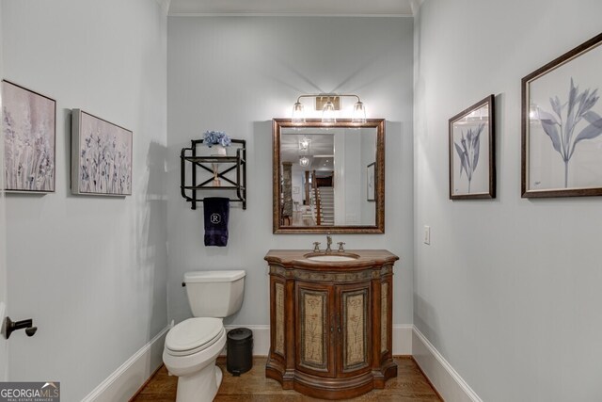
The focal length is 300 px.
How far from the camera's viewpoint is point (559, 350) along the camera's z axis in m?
1.10

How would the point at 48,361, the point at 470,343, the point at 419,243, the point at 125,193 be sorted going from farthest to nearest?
the point at 419,243
the point at 125,193
the point at 470,343
the point at 48,361

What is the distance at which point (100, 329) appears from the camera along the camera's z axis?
5.57 ft

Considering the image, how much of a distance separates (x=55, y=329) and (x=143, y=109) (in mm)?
1462

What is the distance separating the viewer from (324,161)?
2496 millimetres

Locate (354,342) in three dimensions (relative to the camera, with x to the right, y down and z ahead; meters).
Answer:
(0.35, 0.94, 1.99)

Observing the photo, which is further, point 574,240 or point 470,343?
point 470,343

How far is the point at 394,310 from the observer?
251 cm

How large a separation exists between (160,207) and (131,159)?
52 cm

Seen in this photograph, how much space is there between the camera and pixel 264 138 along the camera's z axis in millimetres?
2514

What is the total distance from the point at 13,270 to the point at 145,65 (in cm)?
159

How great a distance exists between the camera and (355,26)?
250 cm

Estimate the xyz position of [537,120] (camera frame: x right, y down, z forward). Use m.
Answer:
(0.93, -0.32, 1.18)

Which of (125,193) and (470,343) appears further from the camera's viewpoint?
(125,193)

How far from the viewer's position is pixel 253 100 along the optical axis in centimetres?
250

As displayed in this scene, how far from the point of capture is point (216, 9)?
97.0 inches

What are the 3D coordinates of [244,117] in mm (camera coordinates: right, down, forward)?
(-475, -698, 2506)

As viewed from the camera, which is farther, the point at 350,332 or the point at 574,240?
the point at 350,332

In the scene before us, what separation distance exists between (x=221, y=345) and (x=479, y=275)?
159cm

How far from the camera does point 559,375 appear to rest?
1.10 m

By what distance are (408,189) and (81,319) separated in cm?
236

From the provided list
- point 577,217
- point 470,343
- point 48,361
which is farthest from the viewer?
point 470,343

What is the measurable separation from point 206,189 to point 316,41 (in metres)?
1.53
